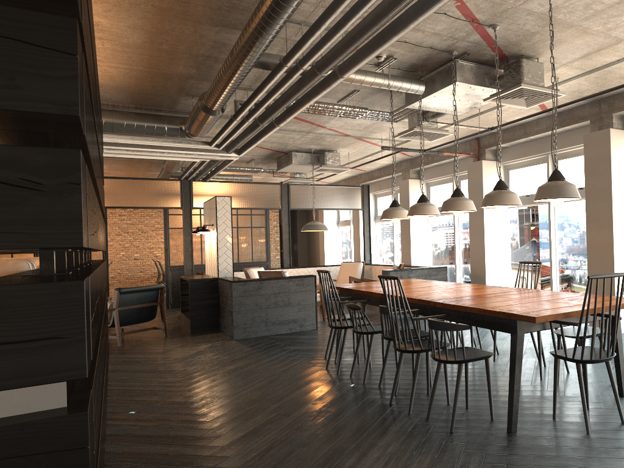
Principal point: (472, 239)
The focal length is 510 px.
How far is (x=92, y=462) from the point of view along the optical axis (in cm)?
165

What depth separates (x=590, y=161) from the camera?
6.84 meters

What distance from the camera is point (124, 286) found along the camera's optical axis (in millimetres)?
13730

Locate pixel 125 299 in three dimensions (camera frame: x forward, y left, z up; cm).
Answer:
(705, 482, -84)

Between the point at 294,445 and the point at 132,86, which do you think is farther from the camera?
the point at 132,86

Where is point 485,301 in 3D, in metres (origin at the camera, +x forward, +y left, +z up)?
(4.03, -0.11, -0.49)

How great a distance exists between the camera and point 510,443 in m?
3.17

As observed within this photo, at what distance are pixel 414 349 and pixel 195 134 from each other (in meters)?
4.69

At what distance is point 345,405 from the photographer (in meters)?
4.03

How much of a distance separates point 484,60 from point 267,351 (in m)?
4.27

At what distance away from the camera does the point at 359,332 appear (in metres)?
4.69

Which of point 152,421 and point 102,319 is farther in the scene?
point 152,421

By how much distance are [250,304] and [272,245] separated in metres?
9.36

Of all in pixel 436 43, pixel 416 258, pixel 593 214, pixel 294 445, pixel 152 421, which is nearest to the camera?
pixel 294 445

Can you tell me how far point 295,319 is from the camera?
7.53 m

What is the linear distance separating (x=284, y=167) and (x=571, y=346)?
277 inches

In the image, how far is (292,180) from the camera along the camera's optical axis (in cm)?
1121

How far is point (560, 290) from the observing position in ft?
26.6

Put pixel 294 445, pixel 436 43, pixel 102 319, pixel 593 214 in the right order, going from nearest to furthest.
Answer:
pixel 294 445 → pixel 102 319 → pixel 436 43 → pixel 593 214

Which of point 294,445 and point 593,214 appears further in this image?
point 593,214

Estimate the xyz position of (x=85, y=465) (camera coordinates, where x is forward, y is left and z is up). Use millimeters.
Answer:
(1486, 1134, -665)

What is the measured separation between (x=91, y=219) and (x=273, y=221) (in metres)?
14.7

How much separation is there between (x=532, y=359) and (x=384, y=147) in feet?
13.9
